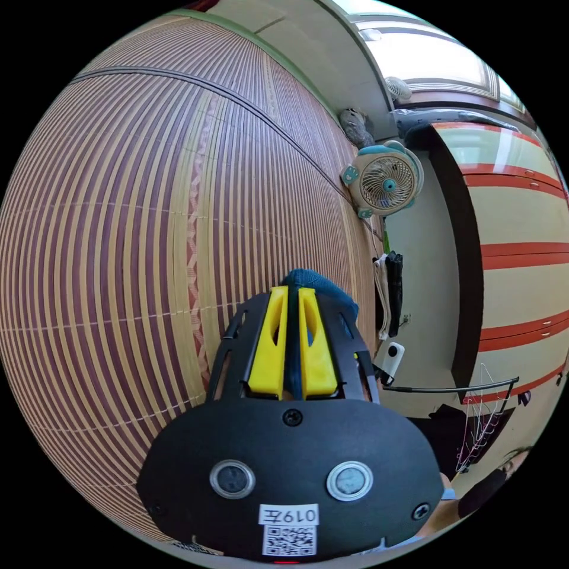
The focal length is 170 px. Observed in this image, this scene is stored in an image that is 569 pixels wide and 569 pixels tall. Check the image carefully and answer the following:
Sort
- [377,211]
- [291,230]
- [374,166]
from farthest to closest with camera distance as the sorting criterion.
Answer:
[377,211] > [374,166] > [291,230]

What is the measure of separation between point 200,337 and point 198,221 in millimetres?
126

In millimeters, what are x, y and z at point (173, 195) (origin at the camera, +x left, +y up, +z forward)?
(122, 99, 135)

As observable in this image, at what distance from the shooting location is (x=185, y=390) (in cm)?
13.4

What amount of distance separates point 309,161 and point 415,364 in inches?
87.75

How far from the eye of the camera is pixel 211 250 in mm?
175

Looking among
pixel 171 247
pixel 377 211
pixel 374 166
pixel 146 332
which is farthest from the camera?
pixel 377 211

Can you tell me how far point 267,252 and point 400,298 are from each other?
108.1 cm

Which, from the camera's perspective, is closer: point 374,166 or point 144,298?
point 144,298

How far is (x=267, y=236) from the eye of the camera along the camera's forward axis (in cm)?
25.0

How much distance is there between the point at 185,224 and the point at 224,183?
84mm

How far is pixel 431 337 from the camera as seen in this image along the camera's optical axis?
1399 millimetres

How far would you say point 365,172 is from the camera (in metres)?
0.602

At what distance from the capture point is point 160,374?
0.385ft

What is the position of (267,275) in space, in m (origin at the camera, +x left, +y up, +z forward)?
(0.031, 0.020, 0.245)

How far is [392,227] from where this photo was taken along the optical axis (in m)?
1.614

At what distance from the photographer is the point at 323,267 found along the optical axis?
40.4cm

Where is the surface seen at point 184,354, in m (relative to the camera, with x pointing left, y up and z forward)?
(0.107, -0.067, 0.141)

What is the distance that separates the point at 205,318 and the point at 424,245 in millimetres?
2068

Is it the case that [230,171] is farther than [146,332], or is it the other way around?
[230,171]

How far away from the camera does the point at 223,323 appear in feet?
0.596

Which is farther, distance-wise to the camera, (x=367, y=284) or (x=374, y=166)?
(x=367, y=284)

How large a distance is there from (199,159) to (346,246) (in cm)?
52.0
